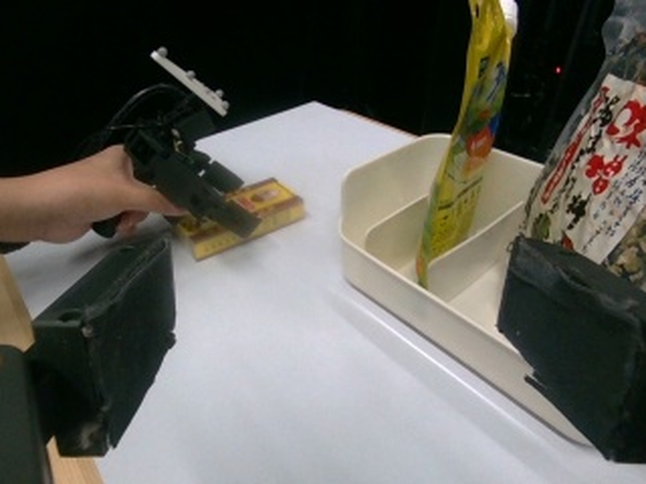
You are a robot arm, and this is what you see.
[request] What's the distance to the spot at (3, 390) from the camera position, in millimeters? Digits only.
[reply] 53
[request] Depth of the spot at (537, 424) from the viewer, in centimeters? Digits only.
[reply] 27.2
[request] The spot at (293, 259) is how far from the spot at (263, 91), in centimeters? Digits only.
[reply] 112.5
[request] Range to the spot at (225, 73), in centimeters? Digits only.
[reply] 123.2
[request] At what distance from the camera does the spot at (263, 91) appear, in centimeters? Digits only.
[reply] 139.5
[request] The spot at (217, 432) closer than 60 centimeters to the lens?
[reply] Yes
